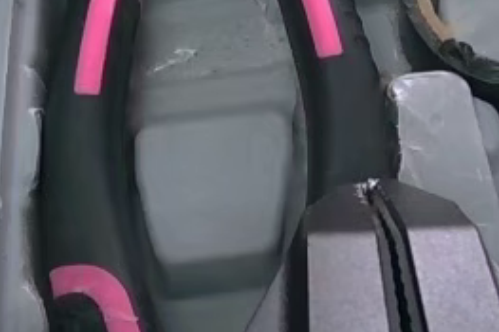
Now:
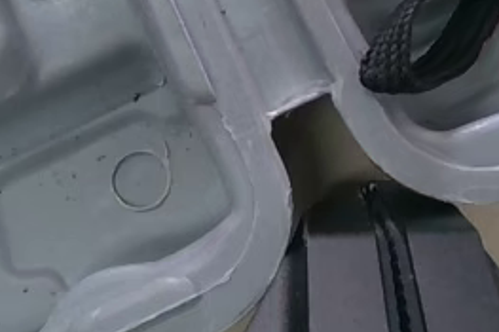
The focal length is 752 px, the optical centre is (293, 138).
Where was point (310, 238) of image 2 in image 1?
on the gripper
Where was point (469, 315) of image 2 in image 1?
on the gripper
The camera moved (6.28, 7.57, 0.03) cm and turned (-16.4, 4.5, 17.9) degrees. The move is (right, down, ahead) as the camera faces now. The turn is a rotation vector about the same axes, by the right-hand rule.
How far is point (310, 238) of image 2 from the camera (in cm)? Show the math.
In image 1: it moves with the camera, so can't triangulate
Estimated depth ~ 8.0 cm
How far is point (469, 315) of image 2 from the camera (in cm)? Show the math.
In image 1: it moves with the camera, so can't triangulate
Estimated depth ~ 6.9 cm
